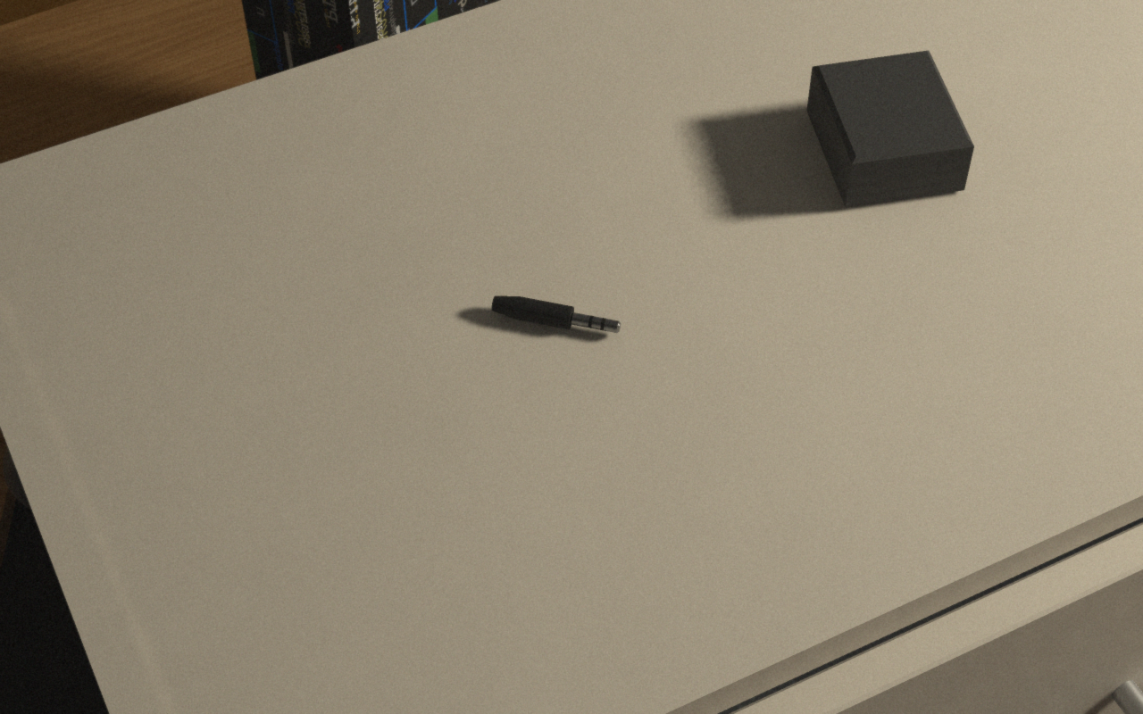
Q: Estimate the distance from the camera to the block near (888,128). No need to be exact.
A: about 54 centimeters
Q: Please tell me the depth of the plug near (550,313) as seen from the camera. No need to be exact.
A: about 52 centimeters
Q: Which of point (1080,133) and point (787,497) is the camera farther from?
A: point (1080,133)
Q: Calculate the distance from the plug near (550,313) to the block near (888,128). No need to be exact.
A: about 12 centimeters
Q: Is point (112,545) at less than 20 centimeters from the camera?
A: no
Q: Camera-to-point (12,217) range? No need to be exact.
A: about 55 centimeters
